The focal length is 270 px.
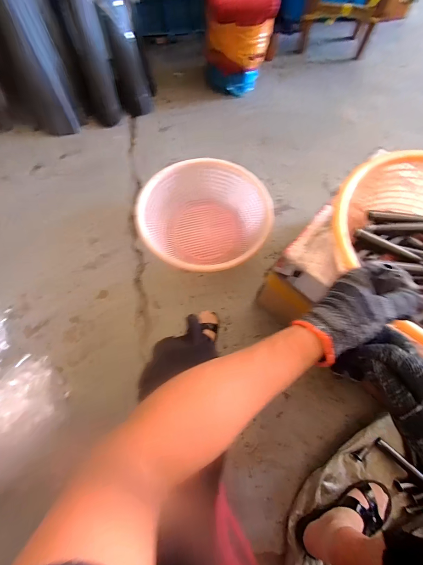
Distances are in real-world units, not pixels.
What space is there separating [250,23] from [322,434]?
4.600 feet

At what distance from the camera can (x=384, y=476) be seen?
66.5cm

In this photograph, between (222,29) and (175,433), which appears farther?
(222,29)

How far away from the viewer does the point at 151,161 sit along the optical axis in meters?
1.061

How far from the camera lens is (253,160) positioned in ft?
3.645

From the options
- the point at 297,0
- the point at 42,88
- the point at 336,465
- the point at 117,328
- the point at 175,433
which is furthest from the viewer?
the point at 297,0

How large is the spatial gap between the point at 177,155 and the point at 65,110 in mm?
447

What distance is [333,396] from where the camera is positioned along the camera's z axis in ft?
2.384

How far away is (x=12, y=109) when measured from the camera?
1.015 meters

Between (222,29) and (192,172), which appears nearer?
(192,172)

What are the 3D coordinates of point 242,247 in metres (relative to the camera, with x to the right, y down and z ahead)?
(0.100, -0.114, 0.882)

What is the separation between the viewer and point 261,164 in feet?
3.625

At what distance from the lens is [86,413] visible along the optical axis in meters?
0.721

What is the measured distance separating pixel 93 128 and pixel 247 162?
2.095 ft

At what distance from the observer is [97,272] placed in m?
0.867

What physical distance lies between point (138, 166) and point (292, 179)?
0.611 meters

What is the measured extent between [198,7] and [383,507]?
1891 mm

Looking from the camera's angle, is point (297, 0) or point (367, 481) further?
point (297, 0)

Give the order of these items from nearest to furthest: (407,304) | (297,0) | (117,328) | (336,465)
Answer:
1. (407,304)
2. (336,465)
3. (117,328)
4. (297,0)

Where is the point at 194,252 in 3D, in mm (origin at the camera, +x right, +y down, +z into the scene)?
(-57, -98, 892)

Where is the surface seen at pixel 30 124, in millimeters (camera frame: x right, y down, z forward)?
(-704, -613, 1040)

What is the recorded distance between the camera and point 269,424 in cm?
72.1

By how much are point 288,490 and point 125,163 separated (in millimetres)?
1172
